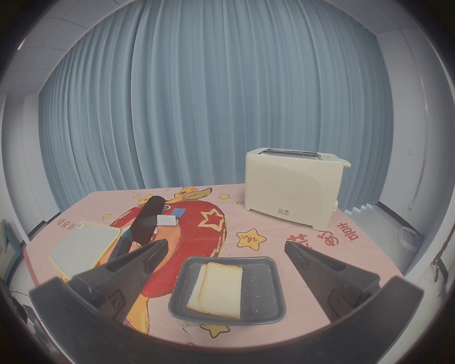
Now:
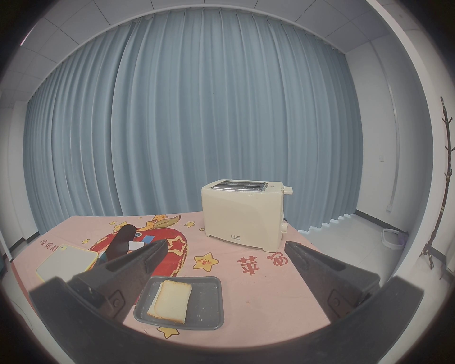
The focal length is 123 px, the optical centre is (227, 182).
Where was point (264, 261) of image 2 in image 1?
[315, 240]
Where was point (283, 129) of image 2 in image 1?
[316, 104]
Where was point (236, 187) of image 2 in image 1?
[288, 153]
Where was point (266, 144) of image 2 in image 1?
[299, 119]
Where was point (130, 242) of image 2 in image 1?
[158, 216]
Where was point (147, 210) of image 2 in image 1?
[170, 184]
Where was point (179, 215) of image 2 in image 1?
[210, 187]
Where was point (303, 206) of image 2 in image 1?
hidden
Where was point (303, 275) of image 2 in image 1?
on the gripper
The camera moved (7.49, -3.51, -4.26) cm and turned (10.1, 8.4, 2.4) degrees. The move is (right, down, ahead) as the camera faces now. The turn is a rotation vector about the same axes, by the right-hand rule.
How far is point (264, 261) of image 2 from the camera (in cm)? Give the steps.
Same point in image 1: (315, 240)
Lens distortion: too large to triangulate
Estimated depth: about 25.8 cm
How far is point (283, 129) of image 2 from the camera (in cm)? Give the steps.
Same point in image 1: (316, 104)
Lens distortion: too large to triangulate
Estimated depth: about 102.2 cm
